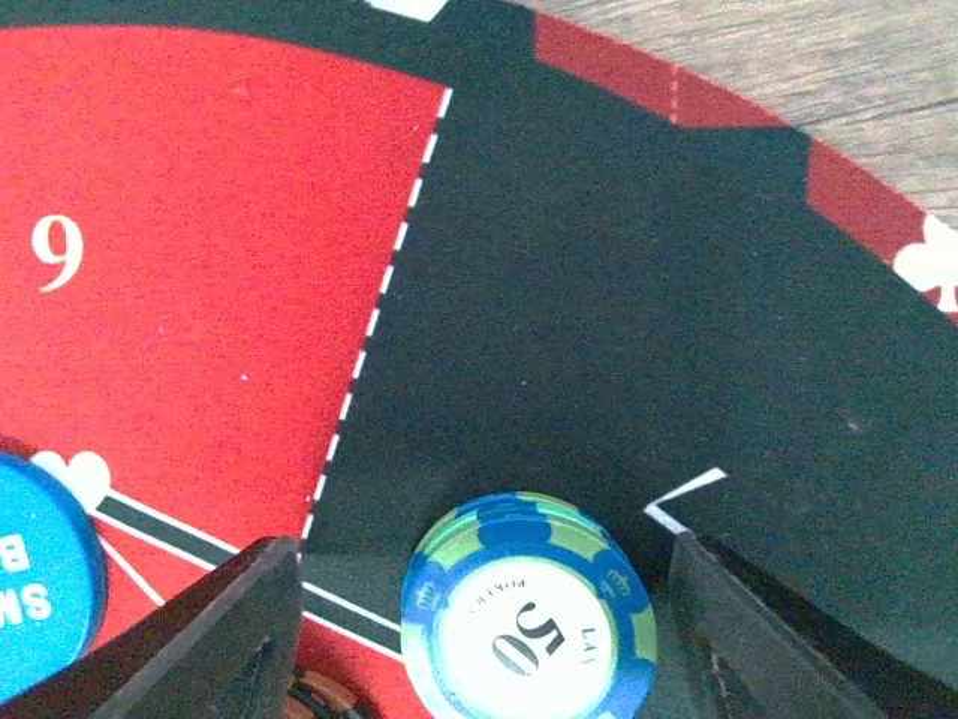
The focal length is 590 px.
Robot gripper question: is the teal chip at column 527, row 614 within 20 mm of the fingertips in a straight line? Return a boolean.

True

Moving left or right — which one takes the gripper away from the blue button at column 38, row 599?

right

